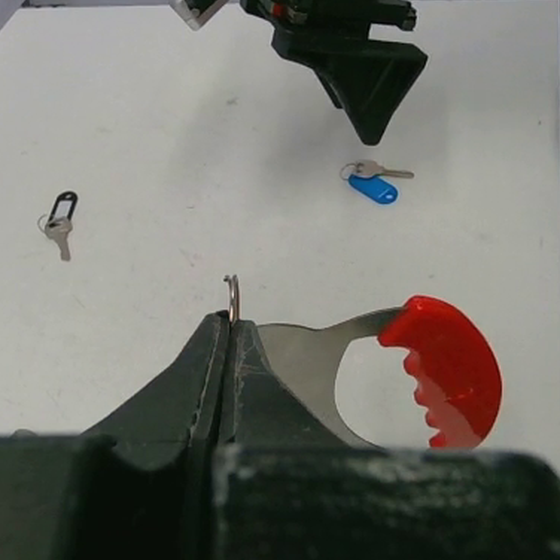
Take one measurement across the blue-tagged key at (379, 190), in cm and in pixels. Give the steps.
Actual size ≈ 4.5 cm
Edges: (353, 174), (395, 201)
Size in pixels = √((395 − 353)² + (201 − 174)²) = 50 px
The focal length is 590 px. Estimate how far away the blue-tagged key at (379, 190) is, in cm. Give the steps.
Distance from the camera = focal length × actual size / size in pixels = 590 × 4.5 / 50 = 53.1 cm
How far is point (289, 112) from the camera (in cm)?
59.2
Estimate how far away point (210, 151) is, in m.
0.58
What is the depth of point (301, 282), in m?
0.47
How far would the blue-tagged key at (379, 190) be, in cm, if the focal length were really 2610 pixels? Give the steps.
Distance from the camera = focal length × actual size / size in pixels = 2610 × 4.5 / 50 = 234.9 cm
